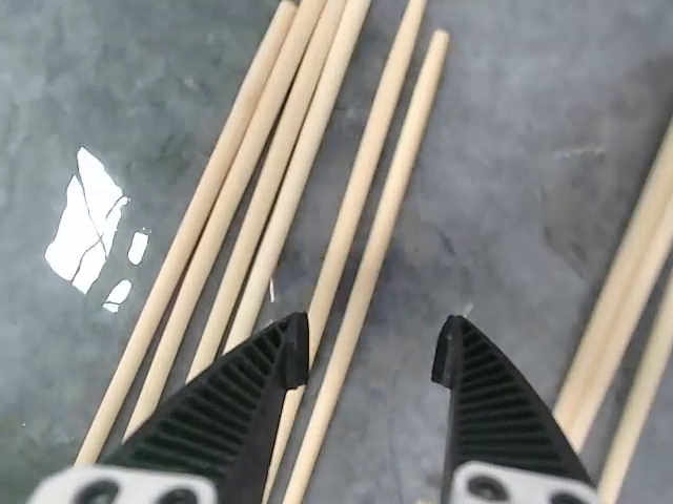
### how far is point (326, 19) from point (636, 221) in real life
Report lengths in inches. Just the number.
4.0

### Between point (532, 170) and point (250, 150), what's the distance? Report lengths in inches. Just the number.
3.1

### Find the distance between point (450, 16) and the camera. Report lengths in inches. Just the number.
5.0

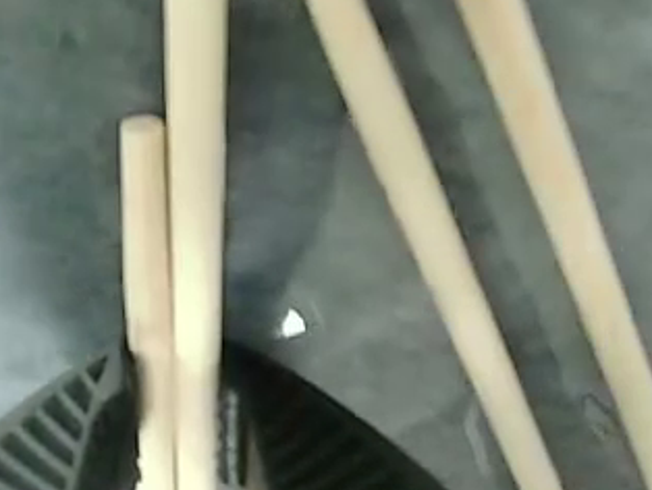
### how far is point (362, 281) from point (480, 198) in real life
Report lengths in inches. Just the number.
0.7

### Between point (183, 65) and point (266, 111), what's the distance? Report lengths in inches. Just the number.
0.4

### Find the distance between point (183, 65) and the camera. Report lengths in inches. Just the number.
3.5

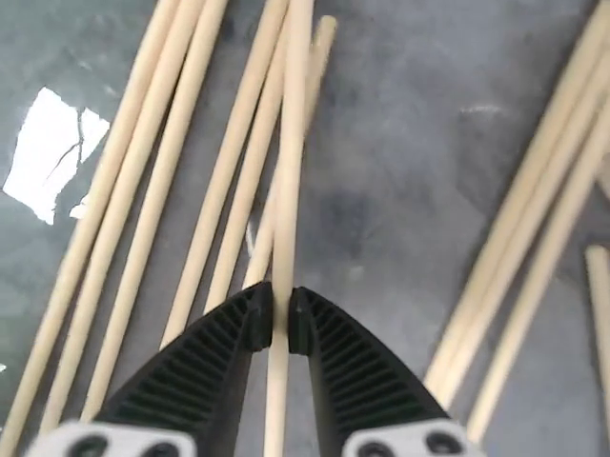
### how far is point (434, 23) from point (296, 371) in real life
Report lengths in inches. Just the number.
4.7

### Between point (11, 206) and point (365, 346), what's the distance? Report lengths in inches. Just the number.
4.6

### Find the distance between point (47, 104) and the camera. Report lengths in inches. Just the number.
5.0

